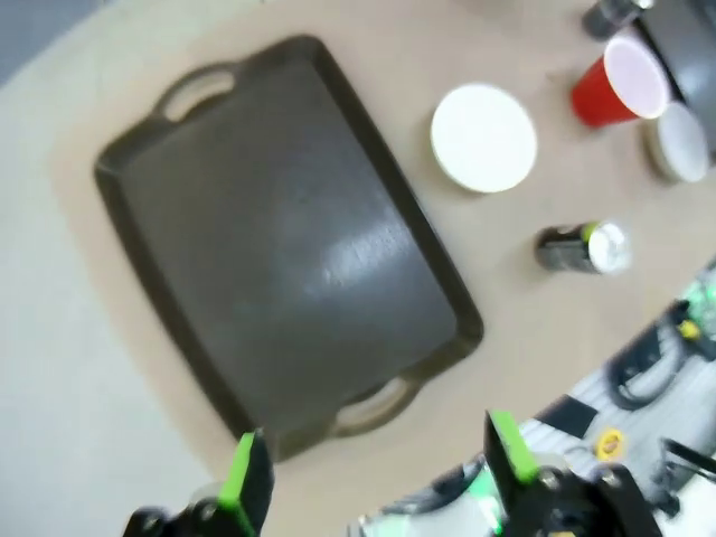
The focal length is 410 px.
Question: Give me the width of the tray located at 302,282, please. (in inches) Tell me briefly.
Answer: Something like 11.4 inches.

Question: How far off is the tray located at 302,282 from whoever took this picture (inches)? Tell me briefly.
Answer: Close to 16.0 inches.

